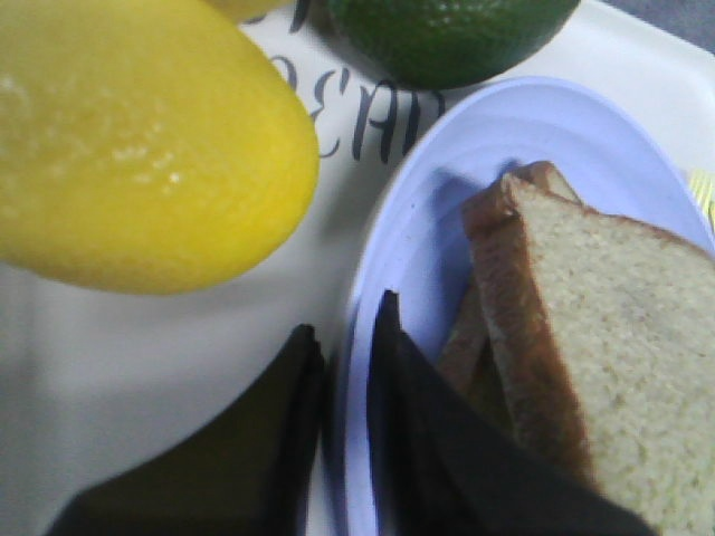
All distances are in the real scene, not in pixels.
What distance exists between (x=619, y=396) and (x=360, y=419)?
6.8 cm

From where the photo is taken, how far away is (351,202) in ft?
0.576

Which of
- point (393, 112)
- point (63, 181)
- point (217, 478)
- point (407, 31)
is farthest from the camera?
point (393, 112)

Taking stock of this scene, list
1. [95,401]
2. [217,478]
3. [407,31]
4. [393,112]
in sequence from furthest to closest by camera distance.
[393,112]
[407,31]
[95,401]
[217,478]

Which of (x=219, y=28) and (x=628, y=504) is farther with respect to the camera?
(x=628, y=504)

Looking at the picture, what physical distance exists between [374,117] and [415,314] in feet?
0.222

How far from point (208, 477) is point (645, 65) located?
31.6 centimetres

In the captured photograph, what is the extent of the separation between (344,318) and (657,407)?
89 millimetres

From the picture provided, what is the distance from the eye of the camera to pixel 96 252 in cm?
9.3

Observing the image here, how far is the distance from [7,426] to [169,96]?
3.17 inches

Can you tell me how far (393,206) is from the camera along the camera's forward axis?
0.153m

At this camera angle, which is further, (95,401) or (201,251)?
(95,401)

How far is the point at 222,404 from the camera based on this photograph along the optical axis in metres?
0.143

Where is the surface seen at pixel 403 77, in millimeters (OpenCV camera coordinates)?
(14, -51, 170)

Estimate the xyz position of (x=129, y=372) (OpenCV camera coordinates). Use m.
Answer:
(-0.055, 0.031, 0.131)

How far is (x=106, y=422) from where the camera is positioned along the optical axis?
127mm

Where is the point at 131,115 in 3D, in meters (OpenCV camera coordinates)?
(-0.036, -0.020, 0.086)

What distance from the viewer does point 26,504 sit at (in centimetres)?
11.6

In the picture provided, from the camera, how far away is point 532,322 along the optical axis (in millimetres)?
139

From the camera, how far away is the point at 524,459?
0.074 meters

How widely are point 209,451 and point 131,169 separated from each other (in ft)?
0.152

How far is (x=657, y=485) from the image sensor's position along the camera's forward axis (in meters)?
0.138
